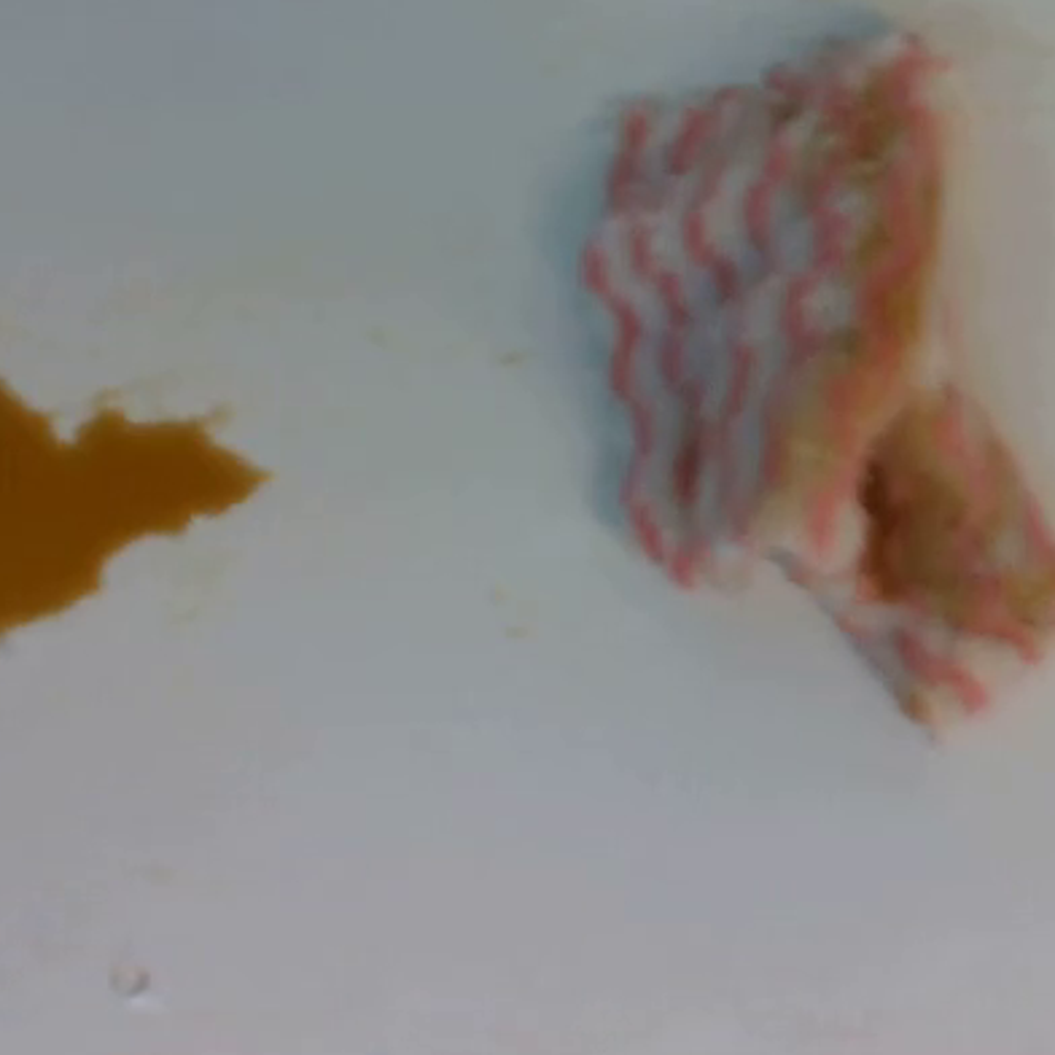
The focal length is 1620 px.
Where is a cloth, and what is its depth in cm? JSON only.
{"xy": [808, 359], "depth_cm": 30.2}
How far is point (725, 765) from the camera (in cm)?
31.9
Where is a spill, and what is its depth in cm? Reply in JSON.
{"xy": [14, 493], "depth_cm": 36.1}
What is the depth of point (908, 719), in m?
0.311
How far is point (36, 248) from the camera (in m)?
0.366
